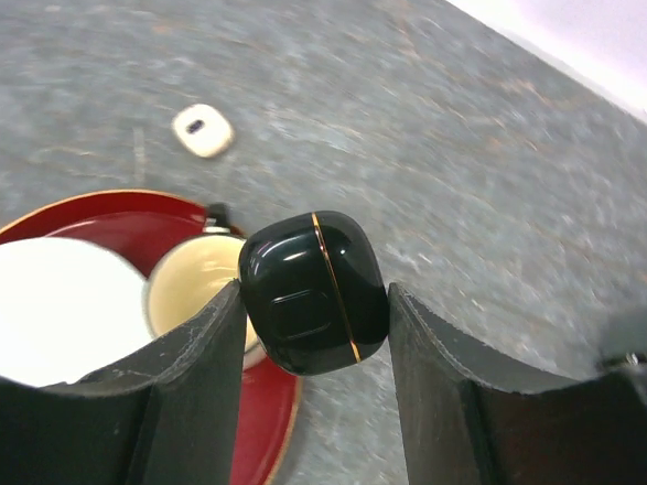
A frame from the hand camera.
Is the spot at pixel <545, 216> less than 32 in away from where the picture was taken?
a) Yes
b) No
a
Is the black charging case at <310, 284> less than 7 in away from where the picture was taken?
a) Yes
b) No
a
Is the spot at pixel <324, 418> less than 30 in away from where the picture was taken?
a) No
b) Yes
b
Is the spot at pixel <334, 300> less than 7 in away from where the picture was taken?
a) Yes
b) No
a
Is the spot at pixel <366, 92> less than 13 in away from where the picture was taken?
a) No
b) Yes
a
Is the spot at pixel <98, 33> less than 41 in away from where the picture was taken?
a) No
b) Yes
b
